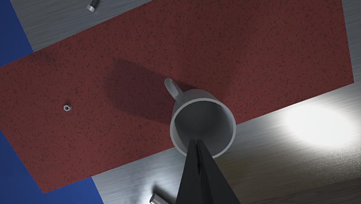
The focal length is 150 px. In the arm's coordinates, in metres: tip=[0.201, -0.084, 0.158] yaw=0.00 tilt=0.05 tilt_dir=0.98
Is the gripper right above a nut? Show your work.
Nut: pixel (66, 108)
Spot straight below the gripper: (187, 104)
Gap right in the picture ≈ -0.215 m
Gap up in the picture ≈ -0.011 m
Picture right, in the arm's axes = (cos(yaw), sin(yaw)) = (cos(0.00), sin(0.00)) = (1.000, 0.000)
Picture up, in the arm's axes = (-sin(yaw), cos(yaw)) = (0.000, 1.000)
Move = gap right × picture right + gap up × picture up = -0.215 × (1.000, 0.000) + (-0.011) × (0.000, 1.000) = (-0.215, -0.011) m
Goal = tip + move = (0.201, -0.084) + (-0.215, -0.011) = (-0.014, -0.095) m
Distance to move = √((-0.215)² + (-0.011)²) = 0.215 m
Lined up (within 0.02 m)? 0.215 ≥ 0.02, so no
